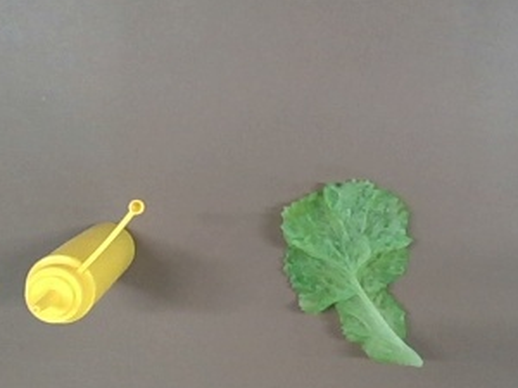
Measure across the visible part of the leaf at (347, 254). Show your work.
Actual span ~ 13.9 cm
Opposite edges: (342, 182), (355, 342)
Span in pixels = sqrt((355 - 342)**2 + (342 - 182)**2) = 161 px
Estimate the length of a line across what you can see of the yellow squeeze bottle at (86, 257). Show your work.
Actual span ~ 4.6 cm
Opposite edges: (74, 238), (108, 289)
Span in pixels = sqrt((108 - 74)**2 + (289 - 238)**2) = 61 px
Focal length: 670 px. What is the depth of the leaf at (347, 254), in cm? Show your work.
Distance = focal length * actual span / span in pixels = 670 * 13.9 / 161 = 57.8 cm
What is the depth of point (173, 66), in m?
0.570
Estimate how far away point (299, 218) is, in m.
0.572
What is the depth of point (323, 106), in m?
0.577
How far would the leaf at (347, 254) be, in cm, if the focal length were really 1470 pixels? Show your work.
Distance = focal length * actual span / span in pixels = 1470 * 13.9 / 161 = 126.9 cm
